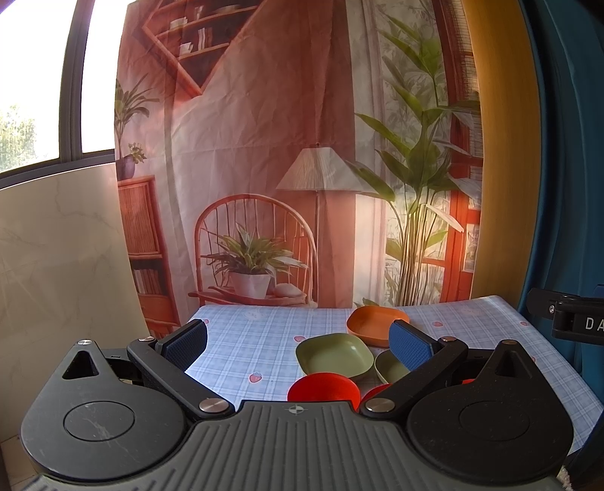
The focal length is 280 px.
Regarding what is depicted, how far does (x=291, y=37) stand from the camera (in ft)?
2.10

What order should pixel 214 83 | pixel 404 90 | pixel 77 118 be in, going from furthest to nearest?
1. pixel 77 118
2. pixel 214 83
3. pixel 404 90

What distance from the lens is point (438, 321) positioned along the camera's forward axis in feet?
2.16

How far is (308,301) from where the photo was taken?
0.90 meters

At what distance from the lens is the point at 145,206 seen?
34.95 inches

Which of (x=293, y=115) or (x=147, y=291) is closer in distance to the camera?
(x=293, y=115)

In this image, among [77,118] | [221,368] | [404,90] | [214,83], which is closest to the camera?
[221,368]

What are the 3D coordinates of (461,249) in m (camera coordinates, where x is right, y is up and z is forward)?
(0.492, 0.017, 0.747)

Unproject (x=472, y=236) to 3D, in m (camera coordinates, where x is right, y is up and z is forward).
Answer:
(0.523, 0.054, 0.728)

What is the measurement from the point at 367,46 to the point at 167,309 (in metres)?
1.14

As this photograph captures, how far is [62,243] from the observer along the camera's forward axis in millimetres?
823

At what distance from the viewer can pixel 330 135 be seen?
2.364 ft

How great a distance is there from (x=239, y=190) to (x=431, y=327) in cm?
65.5

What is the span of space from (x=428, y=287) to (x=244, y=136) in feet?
2.35

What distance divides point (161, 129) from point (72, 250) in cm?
60.1

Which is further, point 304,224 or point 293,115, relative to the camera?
point 304,224

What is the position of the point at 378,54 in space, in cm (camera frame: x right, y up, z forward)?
(22.8, 55.7, 62.1)

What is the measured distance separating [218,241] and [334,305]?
1.388 feet

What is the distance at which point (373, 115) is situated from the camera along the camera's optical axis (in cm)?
68.4

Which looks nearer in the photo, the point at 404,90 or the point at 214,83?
the point at 404,90

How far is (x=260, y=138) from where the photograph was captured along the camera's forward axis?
755mm

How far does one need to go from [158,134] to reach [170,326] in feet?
2.41

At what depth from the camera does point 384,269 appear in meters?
0.82
